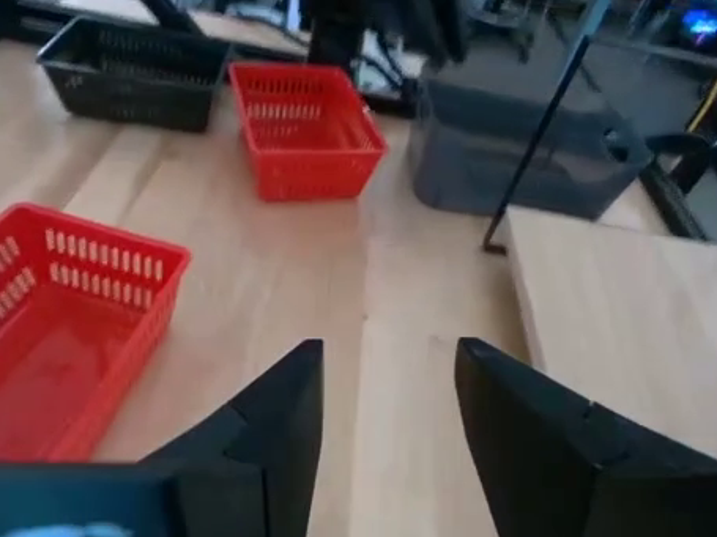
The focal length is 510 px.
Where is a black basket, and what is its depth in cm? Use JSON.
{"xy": [156, 65], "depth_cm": 52.5}
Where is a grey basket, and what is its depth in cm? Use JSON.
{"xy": [569, 178], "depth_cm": 41.5}
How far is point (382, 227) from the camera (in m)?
0.427
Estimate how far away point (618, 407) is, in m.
0.274
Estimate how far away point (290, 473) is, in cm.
6.9
